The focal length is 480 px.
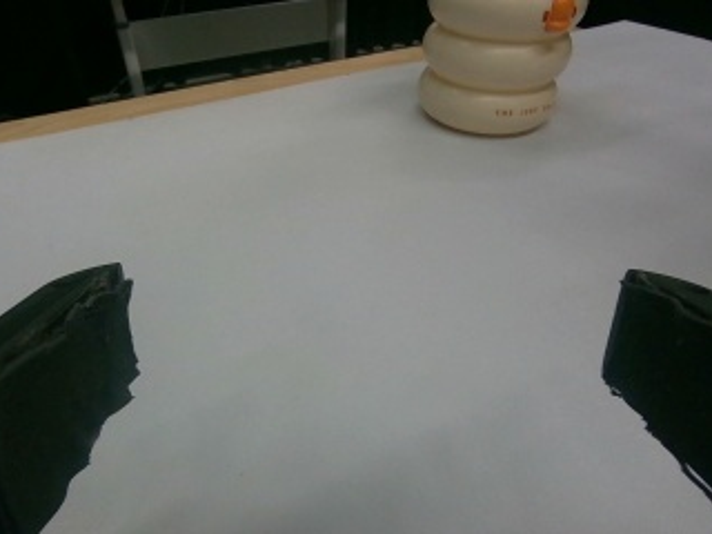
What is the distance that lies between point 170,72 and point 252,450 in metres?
1.813

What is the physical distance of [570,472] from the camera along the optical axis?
165 millimetres

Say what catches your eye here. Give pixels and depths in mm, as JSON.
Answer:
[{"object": "holder", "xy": [497, 67], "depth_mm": 323}]

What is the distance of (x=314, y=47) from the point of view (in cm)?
183.1

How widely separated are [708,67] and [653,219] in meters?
0.309

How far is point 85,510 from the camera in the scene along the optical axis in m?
0.146

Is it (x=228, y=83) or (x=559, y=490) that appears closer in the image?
(x=559, y=490)

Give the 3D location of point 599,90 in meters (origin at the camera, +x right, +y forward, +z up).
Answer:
(0.212, 0.436, 0.155)

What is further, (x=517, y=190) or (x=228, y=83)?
(x=228, y=83)

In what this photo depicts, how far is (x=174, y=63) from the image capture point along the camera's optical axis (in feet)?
5.293

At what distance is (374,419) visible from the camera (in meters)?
0.177

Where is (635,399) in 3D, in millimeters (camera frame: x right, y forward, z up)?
(48, 86, -23)

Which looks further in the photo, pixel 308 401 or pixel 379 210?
pixel 379 210

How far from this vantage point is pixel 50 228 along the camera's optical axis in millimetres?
257

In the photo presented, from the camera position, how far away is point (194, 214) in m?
0.272

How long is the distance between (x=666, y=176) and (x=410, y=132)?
0.553ft

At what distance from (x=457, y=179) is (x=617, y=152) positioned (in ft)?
0.408

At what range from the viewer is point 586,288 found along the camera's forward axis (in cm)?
23.6
